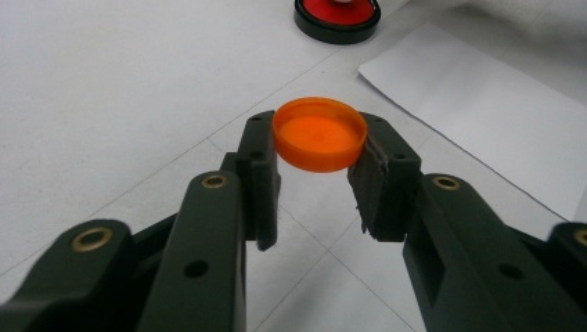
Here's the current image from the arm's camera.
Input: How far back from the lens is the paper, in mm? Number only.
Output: 196
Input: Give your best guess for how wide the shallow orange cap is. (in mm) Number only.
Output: 31
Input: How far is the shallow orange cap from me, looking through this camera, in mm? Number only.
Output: 106
